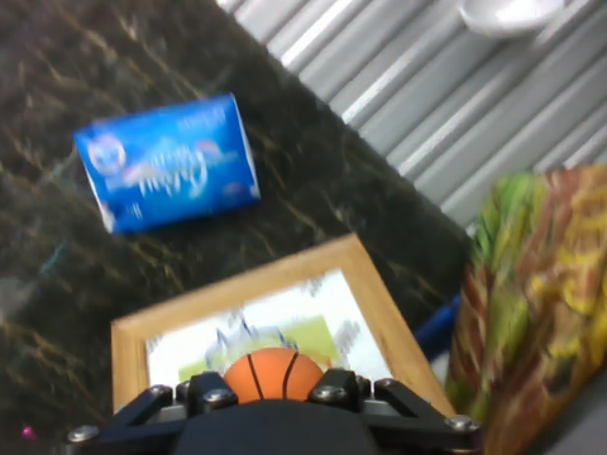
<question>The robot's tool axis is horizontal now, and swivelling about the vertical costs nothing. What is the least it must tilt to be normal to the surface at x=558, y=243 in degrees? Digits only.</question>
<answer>23</answer>
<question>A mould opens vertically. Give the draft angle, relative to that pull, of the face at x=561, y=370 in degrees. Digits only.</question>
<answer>42</answer>
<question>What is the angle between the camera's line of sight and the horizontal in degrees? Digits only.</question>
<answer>72</answer>
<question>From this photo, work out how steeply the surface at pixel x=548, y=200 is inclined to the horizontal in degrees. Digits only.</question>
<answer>44</answer>
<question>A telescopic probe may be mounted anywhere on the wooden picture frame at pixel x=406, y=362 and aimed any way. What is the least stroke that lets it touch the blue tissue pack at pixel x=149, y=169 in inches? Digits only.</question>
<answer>2.8</answer>
